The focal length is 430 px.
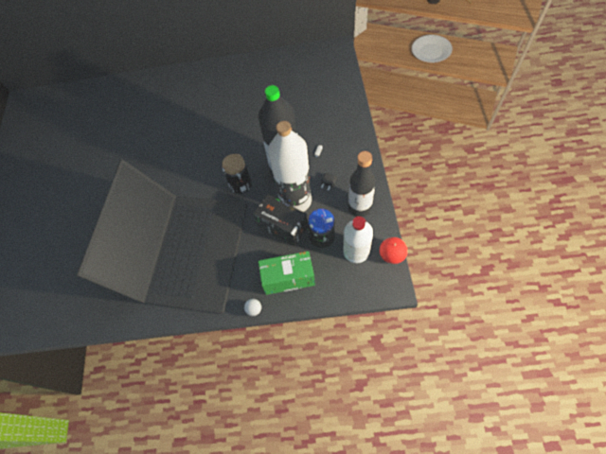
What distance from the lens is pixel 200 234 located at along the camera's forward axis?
3.826 ft

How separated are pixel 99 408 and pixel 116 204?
1.053 m

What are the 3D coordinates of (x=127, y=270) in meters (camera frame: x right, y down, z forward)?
(-0.437, 0.110, 1.056)

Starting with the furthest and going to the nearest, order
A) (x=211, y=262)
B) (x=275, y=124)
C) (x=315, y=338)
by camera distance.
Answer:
1. (x=315, y=338)
2. (x=211, y=262)
3. (x=275, y=124)

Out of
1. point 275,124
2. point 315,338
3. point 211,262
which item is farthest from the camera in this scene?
point 315,338

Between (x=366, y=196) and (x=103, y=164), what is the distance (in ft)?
2.690

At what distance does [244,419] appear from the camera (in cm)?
163.2

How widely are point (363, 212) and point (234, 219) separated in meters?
0.346

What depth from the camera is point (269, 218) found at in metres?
1.103

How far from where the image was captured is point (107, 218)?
3.369 feet

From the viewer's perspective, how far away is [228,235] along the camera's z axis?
1.160 meters

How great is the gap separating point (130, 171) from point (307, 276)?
532mm

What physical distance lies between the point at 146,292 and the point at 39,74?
93.4cm

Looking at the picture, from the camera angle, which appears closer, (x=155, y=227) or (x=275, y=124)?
(x=275, y=124)

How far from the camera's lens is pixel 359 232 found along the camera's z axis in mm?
998

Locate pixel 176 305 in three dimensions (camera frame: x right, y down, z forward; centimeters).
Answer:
(-31.9, 19.8, 108.0)

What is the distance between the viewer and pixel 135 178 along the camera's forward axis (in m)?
1.114

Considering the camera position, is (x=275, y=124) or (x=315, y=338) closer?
(x=275, y=124)

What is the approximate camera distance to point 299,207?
116.5 centimetres

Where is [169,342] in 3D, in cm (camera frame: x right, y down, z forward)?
(-55.8, 48.4, 177.9)

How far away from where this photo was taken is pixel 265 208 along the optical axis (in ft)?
3.665

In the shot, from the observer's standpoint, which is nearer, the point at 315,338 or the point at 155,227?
the point at 155,227

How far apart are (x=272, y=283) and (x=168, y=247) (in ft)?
1.077
